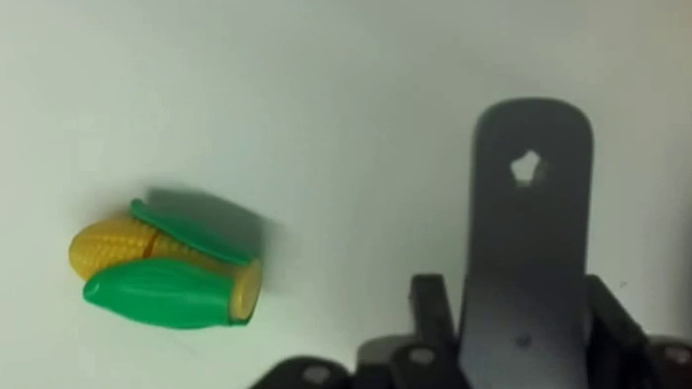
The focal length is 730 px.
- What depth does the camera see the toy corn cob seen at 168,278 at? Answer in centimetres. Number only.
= 28.1
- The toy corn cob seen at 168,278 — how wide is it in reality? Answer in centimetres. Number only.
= 4.3
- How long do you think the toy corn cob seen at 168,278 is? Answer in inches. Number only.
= 3.1
